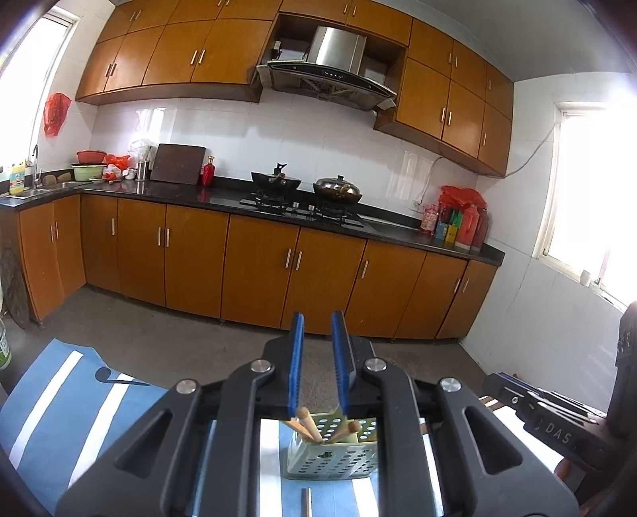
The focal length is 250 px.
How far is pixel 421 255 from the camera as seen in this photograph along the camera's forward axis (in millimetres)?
1405

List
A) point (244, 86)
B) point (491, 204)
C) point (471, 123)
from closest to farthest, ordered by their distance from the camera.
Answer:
point (244, 86) < point (471, 123) < point (491, 204)

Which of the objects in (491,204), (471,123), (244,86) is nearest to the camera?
(244,86)

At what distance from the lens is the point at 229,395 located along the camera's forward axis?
0.06 metres

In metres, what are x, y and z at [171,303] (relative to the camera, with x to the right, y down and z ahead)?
(-0.920, 0.276, 1.323)

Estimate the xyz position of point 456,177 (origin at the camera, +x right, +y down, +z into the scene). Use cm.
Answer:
(122.9, -73.4, 183.6)

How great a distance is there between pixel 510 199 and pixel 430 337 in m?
1.28

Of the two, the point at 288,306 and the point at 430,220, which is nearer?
the point at 288,306

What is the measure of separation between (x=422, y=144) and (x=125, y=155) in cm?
238.1

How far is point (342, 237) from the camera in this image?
1.31 m

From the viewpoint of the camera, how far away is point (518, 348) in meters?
1.19

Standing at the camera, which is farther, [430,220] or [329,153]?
[430,220]

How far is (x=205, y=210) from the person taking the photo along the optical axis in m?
1.16

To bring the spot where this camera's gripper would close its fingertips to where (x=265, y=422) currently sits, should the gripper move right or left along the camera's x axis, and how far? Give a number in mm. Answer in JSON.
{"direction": "left", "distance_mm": 82}

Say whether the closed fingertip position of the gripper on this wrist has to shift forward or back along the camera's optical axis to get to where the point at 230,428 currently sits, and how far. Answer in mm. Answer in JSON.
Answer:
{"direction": "back", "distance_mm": 80}

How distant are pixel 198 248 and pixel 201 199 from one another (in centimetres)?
26.8

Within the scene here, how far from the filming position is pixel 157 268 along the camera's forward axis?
1232 mm

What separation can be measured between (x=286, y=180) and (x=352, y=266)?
2.010 ft

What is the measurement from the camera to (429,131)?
1342 mm

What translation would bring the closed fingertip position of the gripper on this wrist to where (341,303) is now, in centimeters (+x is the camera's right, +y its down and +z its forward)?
(14.3, 22.7, 132.5)

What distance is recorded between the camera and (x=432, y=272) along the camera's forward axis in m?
1.46

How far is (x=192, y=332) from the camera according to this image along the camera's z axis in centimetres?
127.9

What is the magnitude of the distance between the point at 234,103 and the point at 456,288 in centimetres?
209.7

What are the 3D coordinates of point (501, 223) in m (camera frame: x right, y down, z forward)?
(1.478, -0.291, 1.552)

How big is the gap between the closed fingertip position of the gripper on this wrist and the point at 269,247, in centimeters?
118.0

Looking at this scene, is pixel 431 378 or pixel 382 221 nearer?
pixel 431 378

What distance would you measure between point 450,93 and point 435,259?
1.21 metres
